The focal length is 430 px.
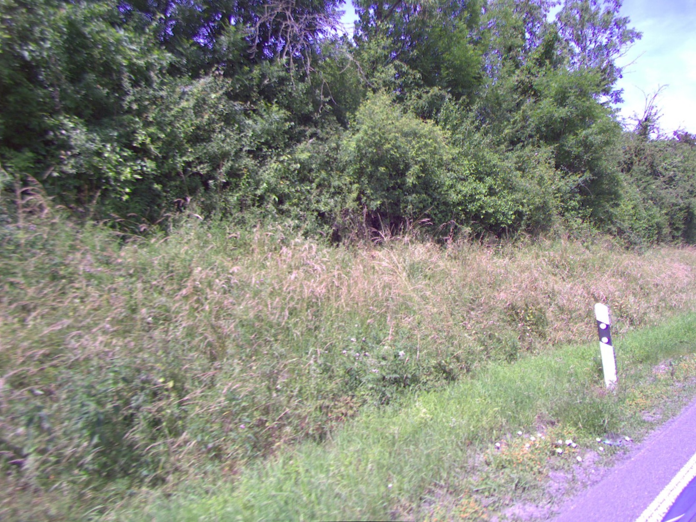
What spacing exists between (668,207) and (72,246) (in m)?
24.8

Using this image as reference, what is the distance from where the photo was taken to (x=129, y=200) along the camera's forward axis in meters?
6.01

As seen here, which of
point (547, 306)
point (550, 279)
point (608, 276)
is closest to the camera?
point (547, 306)

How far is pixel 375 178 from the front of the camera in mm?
8297

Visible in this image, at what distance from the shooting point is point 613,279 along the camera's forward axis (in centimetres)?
1203

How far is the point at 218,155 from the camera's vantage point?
22.7 feet

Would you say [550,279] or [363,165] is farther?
[550,279]

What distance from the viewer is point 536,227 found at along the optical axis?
40.6 feet

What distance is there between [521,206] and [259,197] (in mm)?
7289

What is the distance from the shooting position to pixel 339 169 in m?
8.17

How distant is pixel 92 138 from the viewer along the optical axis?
5389 mm

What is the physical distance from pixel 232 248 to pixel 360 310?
231 centimetres

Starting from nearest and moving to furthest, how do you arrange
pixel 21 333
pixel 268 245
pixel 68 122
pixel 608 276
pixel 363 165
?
pixel 21 333 → pixel 68 122 → pixel 268 245 → pixel 363 165 → pixel 608 276

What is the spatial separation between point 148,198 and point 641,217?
66.3ft

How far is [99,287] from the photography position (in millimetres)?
3786

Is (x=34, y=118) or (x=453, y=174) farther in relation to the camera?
(x=453, y=174)

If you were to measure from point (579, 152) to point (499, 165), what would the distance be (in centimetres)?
646

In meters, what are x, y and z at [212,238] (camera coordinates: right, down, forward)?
(-1.94, -0.32, 6.27)

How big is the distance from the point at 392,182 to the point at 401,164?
461 millimetres

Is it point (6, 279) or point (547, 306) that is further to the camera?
point (547, 306)

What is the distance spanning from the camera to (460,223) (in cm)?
1089

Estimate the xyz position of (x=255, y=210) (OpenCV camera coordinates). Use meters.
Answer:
(-1.45, -0.77, 6.89)

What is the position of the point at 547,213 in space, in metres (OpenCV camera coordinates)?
(5.77, -1.32, 12.21)
